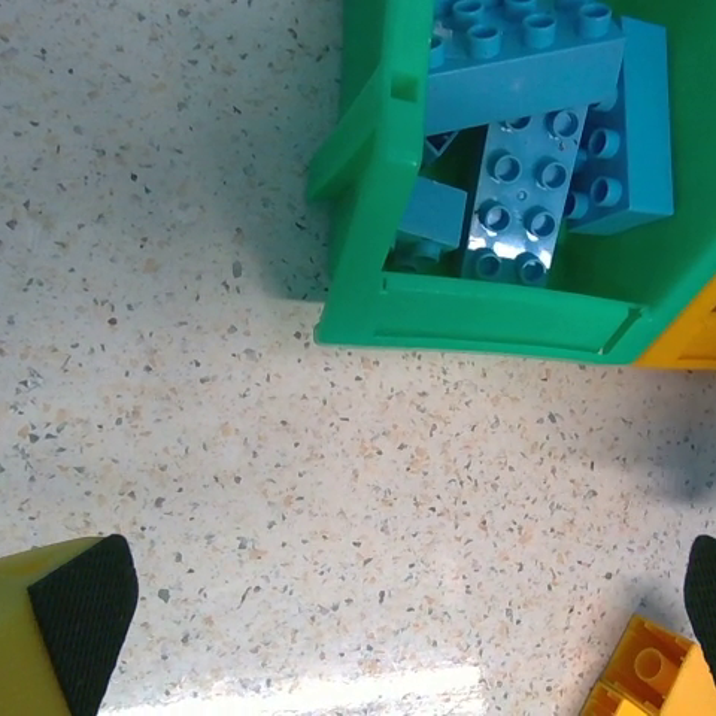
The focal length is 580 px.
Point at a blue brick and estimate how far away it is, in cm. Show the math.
Location: (530, 152)
Endpoints: (477, 182), (563, 198)
Size in pixels = √((563 − 477)² + (198 − 182)²) = 87 px
Real size ≈ 3.0 cm
Distance from the camera = focal length × real size ÷ size in pixels = 580 × 3.0 ÷ 87 = 20.0 cm
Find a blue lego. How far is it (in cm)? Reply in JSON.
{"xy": [622, 185], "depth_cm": 18.5}
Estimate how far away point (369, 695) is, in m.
0.20
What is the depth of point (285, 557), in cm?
19.4
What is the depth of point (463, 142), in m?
0.20
